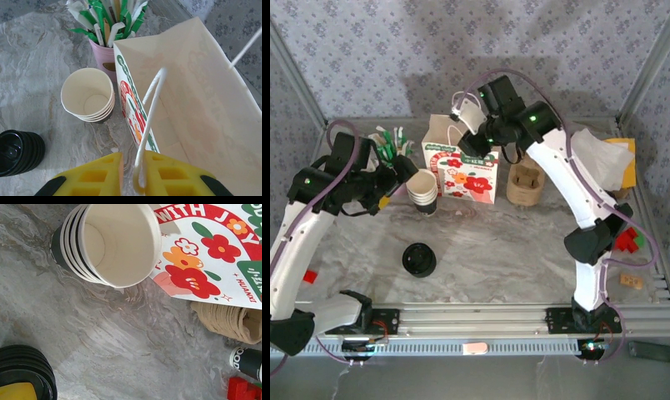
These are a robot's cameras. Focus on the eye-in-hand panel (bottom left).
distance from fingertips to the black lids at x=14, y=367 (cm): 21.9
